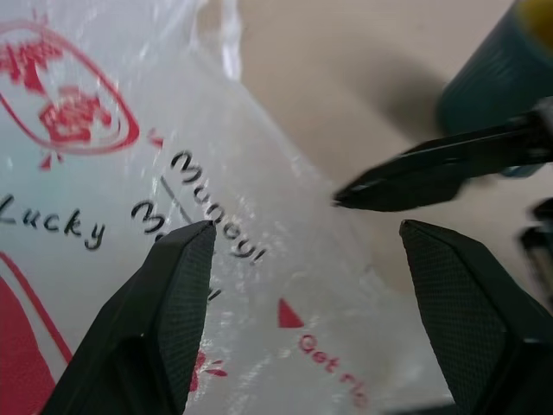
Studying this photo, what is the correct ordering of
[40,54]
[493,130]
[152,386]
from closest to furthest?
[152,386] < [493,130] < [40,54]

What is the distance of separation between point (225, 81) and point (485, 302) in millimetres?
198

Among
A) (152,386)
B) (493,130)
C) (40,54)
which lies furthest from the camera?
(40,54)

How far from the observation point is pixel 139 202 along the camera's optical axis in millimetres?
185

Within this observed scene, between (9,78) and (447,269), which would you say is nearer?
(447,269)

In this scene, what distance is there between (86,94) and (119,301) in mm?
180

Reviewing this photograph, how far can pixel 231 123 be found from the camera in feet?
0.68

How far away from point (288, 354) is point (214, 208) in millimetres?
84

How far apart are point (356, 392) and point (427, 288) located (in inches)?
3.99

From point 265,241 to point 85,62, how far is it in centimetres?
15.6

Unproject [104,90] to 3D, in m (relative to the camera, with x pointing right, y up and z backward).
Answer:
(-0.103, 0.072, -0.202)

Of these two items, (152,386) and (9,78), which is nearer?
(152,386)

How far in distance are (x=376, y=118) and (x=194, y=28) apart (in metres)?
0.14

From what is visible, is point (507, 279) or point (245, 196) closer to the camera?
point (507, 279)

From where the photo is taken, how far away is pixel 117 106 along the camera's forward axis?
201 millimetres

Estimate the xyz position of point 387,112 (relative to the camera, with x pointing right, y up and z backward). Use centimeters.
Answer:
(7.5, 6.6, -22.8)

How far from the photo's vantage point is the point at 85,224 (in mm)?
176

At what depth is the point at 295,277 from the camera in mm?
178

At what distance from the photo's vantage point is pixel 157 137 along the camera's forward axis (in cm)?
19.9

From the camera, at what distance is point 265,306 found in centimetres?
17.2

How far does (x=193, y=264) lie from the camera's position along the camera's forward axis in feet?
0.26

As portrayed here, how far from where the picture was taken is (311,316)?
173 millimetres

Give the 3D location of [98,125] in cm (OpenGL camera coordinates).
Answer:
(-10.3, 4.9, -19.6)
